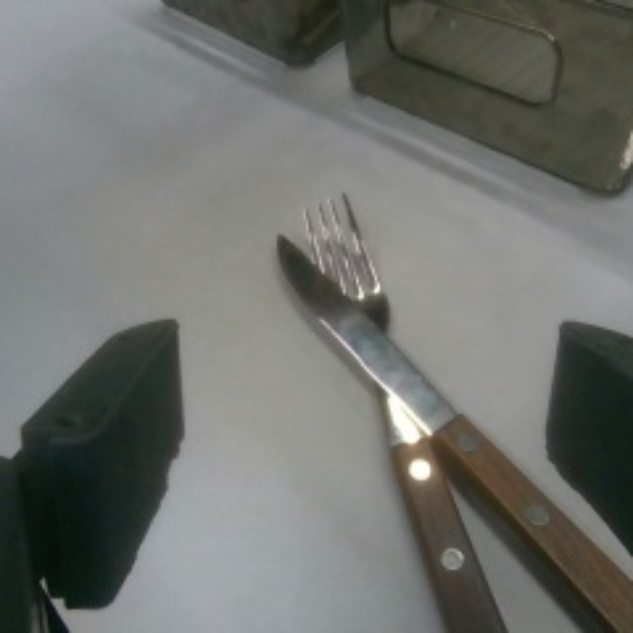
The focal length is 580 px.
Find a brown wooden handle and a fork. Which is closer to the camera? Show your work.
Brown wooden handle: at (610, 597), depth ≈ 14.5 cm
Fork: at (338, 249), depth ≈ 24.3 cm
Comparison: 14.5 < 24.3
Answer: brown wooden handle
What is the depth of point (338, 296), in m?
0.219
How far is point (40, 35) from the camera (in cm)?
39.7
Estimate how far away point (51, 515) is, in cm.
6.7
